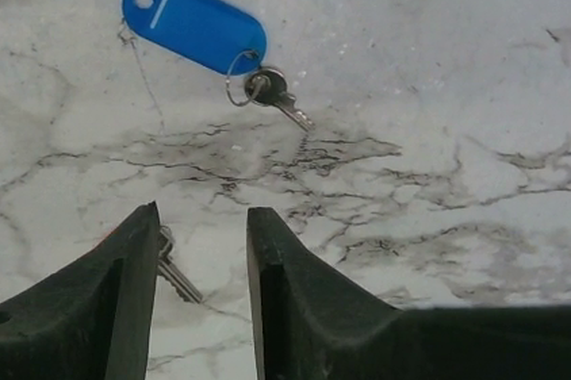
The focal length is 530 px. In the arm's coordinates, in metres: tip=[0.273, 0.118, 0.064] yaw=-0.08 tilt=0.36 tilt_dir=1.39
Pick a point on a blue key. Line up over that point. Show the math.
Blue key: at (172, 12)
Going straight down, the gripper lands at: (200, 128)
Gap right in the picture ≈ -0.008 m
Gap up in the picture ≈ 0.045 m
Picture right, in the arm's axes = (cos(yaw), sin(yaw)) = (cos(-0.08), sin(-0.08)) = (0.997, -0.080)
Picture up, in the arm's axes = (-sin(yaw), cos(yaw)) = (0.080, 0.997)
Move = gap right × picture right + gap up × picture up = -0.008 × (0.997, -0.080) + 0.045 × (0.080, 0.997) = (-0.004, 0.046) m
New position = tip + move = (0.273, 0.118) + (-0.004, 0.046) = (0.269, 0.164) m
Length of the move = √((-0.004)² + 0.046²) = 0.046 m
Already lined up (within 0.02 m)? 0.046 ≥ 0.02, so no
